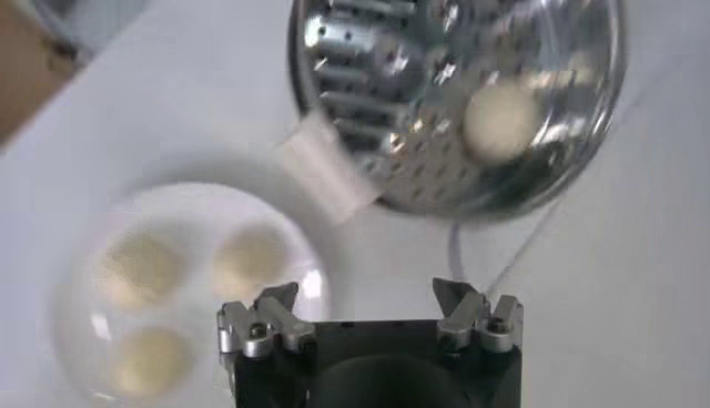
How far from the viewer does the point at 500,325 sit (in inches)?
6.28

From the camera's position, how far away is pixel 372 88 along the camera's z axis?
1.140 ft

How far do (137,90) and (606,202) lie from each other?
721 mm

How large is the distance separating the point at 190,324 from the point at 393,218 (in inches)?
11.85

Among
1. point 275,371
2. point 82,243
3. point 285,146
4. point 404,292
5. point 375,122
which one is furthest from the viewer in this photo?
point 404,292

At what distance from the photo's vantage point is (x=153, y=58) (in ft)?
1.41

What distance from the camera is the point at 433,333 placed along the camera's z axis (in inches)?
6.32

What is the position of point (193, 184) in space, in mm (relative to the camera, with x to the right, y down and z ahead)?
(-193, -31, 429)

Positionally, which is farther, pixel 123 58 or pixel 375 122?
pixel 123 58

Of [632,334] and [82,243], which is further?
[632,334]

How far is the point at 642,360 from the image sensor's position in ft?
2.17

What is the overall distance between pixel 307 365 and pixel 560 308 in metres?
0.60

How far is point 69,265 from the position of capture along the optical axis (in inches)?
16.08

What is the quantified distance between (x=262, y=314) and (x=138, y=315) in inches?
14.27

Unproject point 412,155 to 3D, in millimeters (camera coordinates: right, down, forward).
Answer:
(54, -54, 363)

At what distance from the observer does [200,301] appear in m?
0.46

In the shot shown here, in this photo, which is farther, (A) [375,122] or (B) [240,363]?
(A) [375,122]

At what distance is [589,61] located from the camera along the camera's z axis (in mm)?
350

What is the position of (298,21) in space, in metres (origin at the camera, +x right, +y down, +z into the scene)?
(-0.048, -0.155, 0.298)

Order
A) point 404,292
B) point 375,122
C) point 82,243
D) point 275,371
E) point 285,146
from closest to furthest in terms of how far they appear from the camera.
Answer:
point 275,371, point 285,146, point 375,122, point 82,243, point 404,292

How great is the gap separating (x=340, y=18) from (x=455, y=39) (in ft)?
0.39

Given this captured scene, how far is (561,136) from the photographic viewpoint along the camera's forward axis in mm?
358

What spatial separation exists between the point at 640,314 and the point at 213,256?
72.8cm
